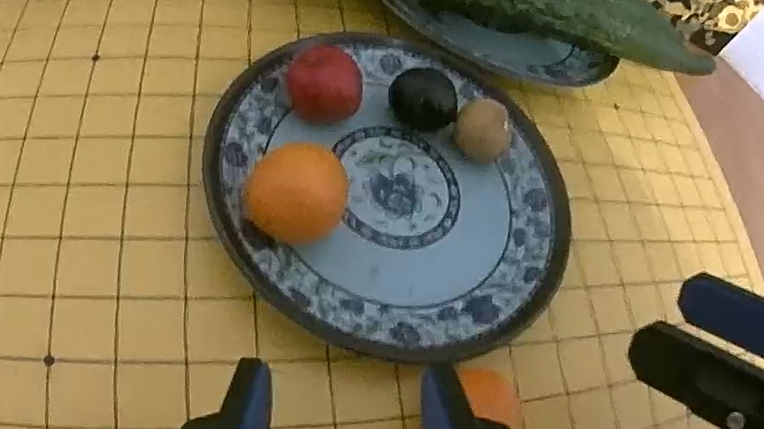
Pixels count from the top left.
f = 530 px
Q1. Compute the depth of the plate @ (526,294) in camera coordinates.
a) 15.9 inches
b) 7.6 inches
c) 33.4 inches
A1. b

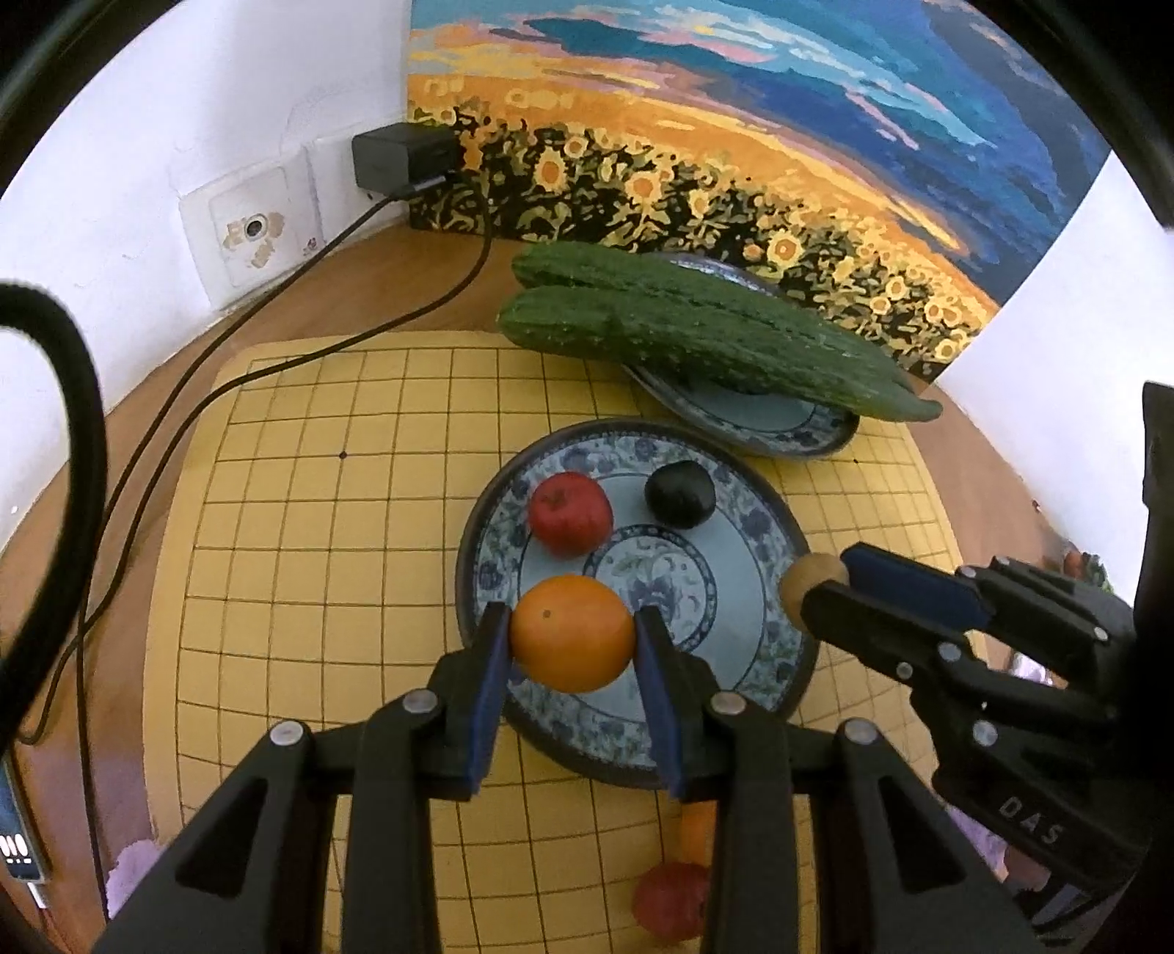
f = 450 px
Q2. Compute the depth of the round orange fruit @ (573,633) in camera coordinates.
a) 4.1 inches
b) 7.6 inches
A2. a

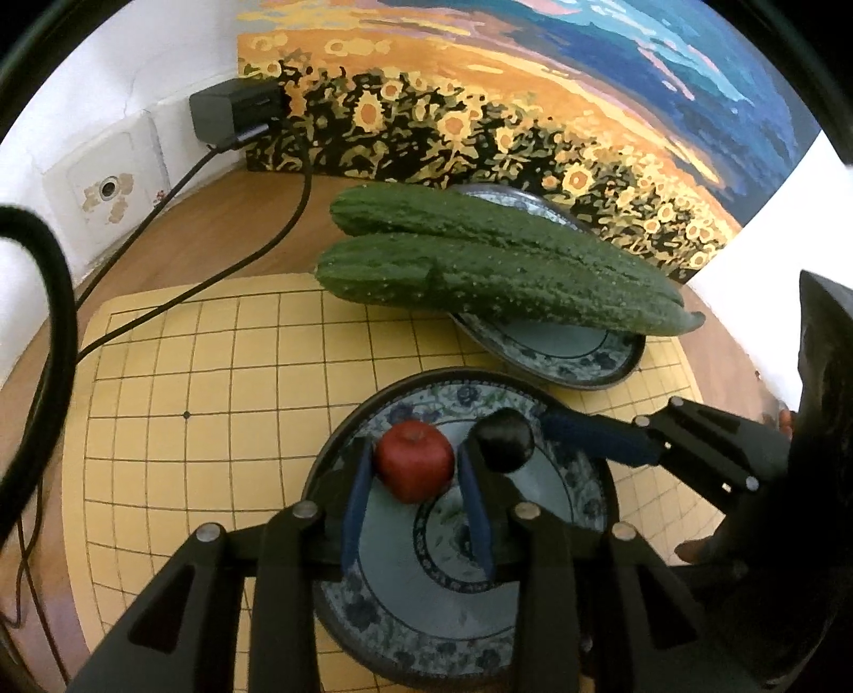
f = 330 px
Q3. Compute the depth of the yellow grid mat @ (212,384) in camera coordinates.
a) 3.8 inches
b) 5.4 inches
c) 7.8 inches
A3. b

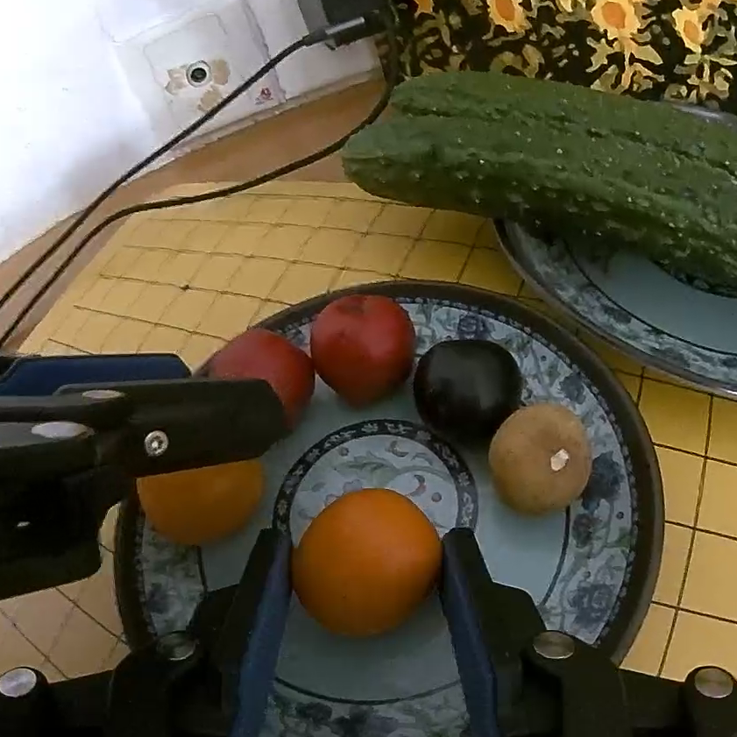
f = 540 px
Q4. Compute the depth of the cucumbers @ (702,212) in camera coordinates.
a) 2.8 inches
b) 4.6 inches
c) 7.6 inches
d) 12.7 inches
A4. b

